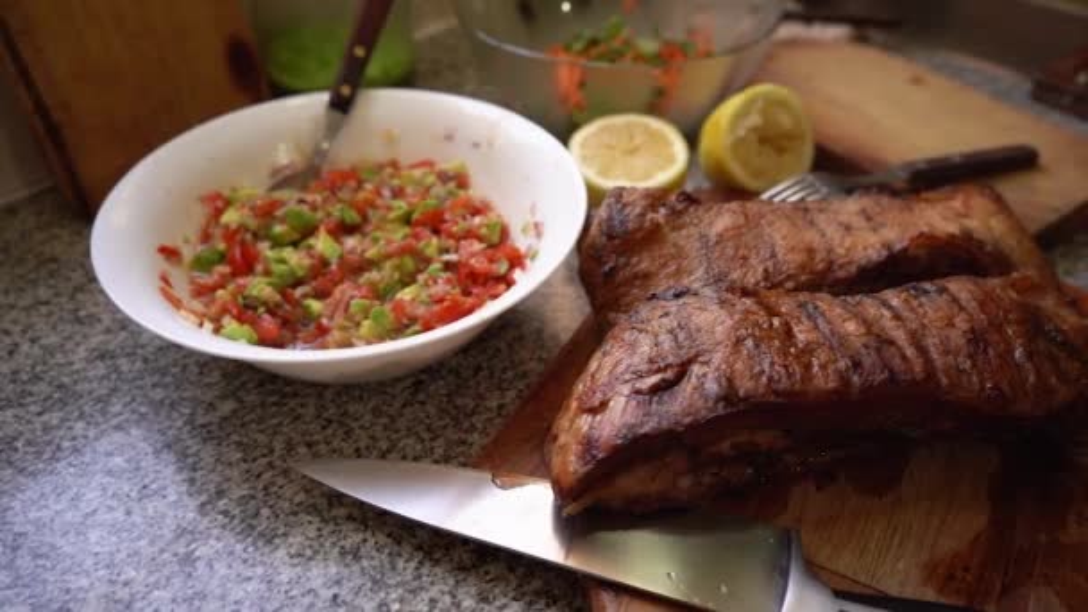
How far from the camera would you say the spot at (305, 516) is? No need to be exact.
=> 20 inches.
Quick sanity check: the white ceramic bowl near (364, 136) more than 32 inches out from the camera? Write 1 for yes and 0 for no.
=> 0
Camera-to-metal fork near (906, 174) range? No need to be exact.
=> 26 inches.
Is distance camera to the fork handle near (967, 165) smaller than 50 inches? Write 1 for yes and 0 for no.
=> 1
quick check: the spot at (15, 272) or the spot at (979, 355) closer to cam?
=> The spot at (979, 355).
